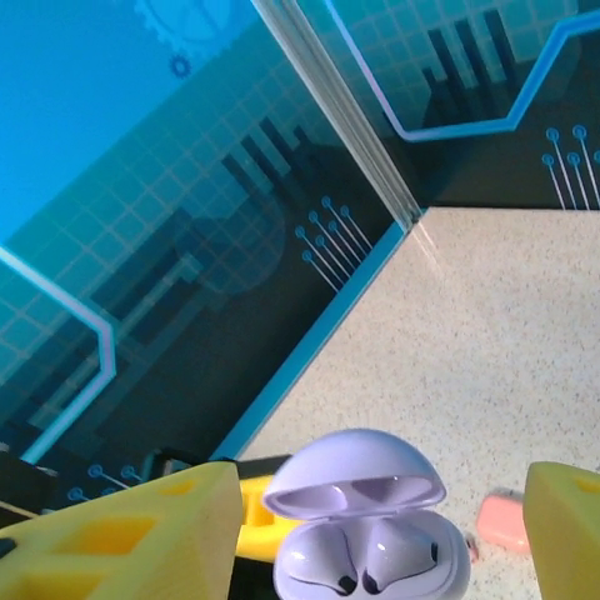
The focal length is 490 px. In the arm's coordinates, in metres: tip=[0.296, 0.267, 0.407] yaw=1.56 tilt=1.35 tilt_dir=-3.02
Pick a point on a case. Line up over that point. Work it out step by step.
Case: pixel (373, 550)
Where the gripper would land: (459, 557)
Error right in the image ≈ -0.017 m
Error up in the image ≈ 0.001 m
Image right, in the arm's axes = (cos(yaw), sin(yaw)) = (cos(1.56), sin(1.56)) = (0.011, 1.000)
Image up, in the arm's axes = (-sin(yaw), cos(yaw)) = (-1.000, 0.011)
Move = error right × image right + error up × image up = -0.017 × (0.011, 1.000) + 0.001 × (-1.000, 0.011) = (-0.001, -0.017) m
Target = tip + move = (0.296, 0.267) + (-0.001, -0.017) = (0.295, 0.250) m
Length of the move = √((-0.001)² + (-0.017)²) = 0.017 m
Lined up already (within 0.02 m)? 0.017 < 0.02, so yes
